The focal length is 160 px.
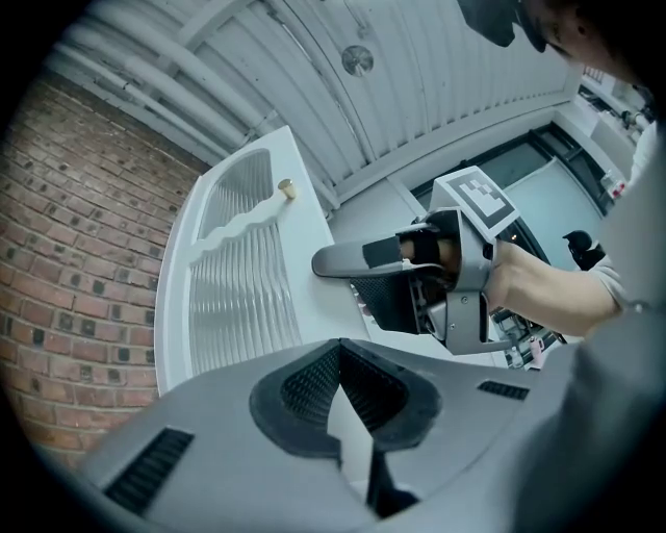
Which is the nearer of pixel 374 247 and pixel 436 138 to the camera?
pixel 374 247

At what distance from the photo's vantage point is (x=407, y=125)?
1.19m

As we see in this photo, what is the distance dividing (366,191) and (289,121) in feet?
3.33

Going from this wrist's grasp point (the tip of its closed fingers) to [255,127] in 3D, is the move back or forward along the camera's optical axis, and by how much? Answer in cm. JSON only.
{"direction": "forward", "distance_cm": 55.3}

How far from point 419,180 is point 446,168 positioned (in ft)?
1.31

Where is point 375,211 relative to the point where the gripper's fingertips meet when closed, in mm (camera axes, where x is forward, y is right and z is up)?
(1390, 389, 583)

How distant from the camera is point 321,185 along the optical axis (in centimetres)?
118.2

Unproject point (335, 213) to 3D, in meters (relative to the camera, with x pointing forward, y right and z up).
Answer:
(1.732, 0.002, 0.577)

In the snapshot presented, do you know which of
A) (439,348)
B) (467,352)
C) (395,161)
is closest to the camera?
(467,352)

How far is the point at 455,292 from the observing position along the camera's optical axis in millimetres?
99

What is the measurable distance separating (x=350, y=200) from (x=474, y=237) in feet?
5.72

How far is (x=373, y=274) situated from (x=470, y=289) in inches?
3.00

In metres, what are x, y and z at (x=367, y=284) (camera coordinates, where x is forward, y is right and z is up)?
(0.150, 0.031, -0.019)

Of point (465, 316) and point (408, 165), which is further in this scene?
point (408, 165)

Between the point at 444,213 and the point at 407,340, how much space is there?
3.980ft

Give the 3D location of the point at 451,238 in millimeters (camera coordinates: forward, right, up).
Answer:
(108, 92, 21)

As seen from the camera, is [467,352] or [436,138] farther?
[436,138]

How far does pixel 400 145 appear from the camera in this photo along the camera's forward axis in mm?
1397

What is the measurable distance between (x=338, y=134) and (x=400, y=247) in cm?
157.9

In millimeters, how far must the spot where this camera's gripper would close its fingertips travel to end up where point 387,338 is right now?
1201

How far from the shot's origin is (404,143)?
1.38 m

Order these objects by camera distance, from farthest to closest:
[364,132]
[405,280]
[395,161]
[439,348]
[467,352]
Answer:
[395,161]
[364,132]
[439,348]
[405,280]
[467,352]

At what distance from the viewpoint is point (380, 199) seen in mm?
1510

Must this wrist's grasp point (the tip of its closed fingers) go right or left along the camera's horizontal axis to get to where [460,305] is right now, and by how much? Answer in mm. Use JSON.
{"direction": "right", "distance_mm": 86}

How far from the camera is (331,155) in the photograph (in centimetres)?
135.2

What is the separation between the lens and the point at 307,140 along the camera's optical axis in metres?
1.15

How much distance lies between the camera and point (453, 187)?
104 millimetres
